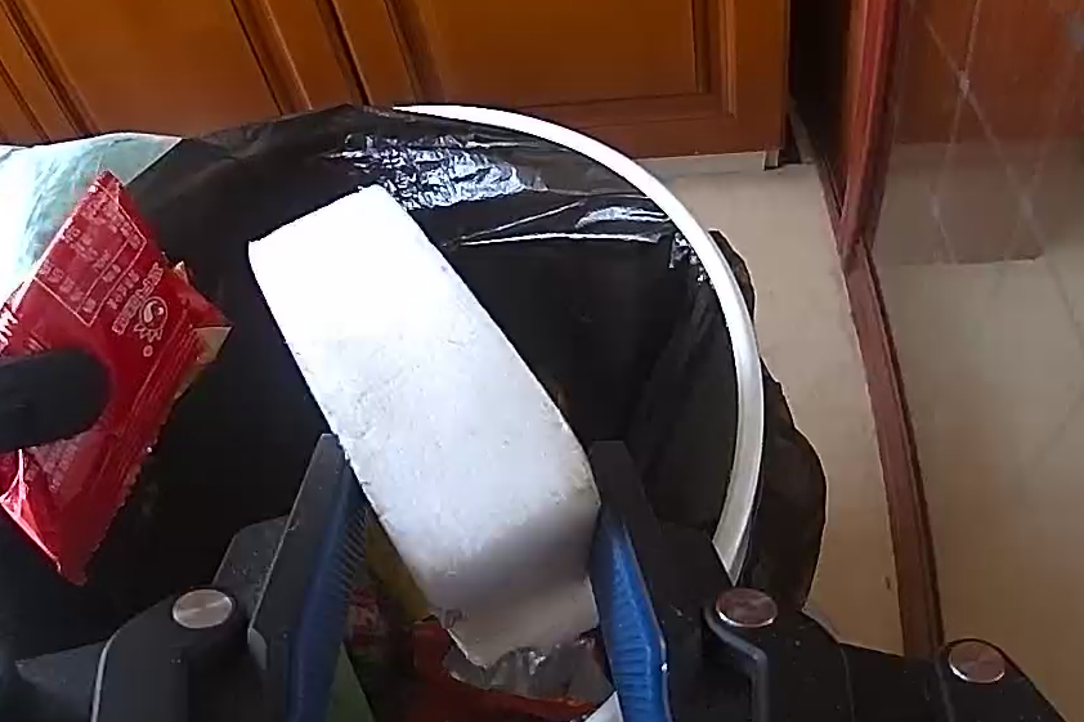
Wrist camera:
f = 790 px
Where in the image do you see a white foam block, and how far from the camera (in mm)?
column 434, row 388, 113 millimeters
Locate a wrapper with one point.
column 99, row 349
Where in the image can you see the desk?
I can't see the desk here.
